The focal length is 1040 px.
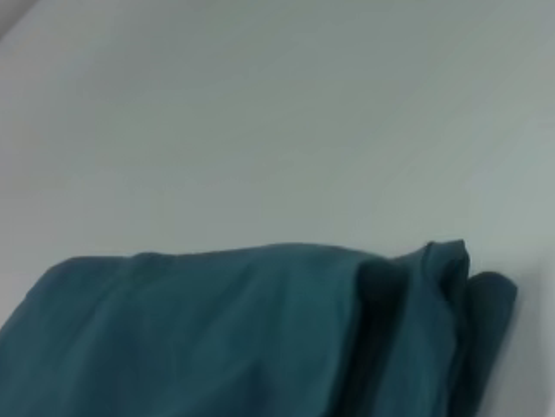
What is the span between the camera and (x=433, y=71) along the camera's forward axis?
0.541m

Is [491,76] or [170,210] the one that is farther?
[170,210]

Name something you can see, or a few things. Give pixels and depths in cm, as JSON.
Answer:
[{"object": "folded shirt", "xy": [229, 405], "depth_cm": 39.4}]

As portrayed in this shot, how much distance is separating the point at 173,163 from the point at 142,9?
293 mm

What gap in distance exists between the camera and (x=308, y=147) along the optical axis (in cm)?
55.4

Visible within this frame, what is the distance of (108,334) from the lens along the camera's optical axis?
0.515 meters

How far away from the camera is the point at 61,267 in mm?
598

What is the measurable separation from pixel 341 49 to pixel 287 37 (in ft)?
0.215

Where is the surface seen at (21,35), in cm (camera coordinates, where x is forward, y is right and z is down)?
(101.8, -24.6, -16.7)

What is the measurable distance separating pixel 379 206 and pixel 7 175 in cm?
37.5

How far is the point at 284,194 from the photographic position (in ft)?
1.740

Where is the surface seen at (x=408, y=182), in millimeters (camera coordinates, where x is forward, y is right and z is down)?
(477, 60, -12)

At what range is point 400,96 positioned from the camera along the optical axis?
1.777 feet

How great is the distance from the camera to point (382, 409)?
357mm

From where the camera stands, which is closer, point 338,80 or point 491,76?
point 491,76

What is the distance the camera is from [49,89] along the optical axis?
85.5 centimetres

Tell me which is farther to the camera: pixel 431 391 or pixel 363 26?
pixel 363 26
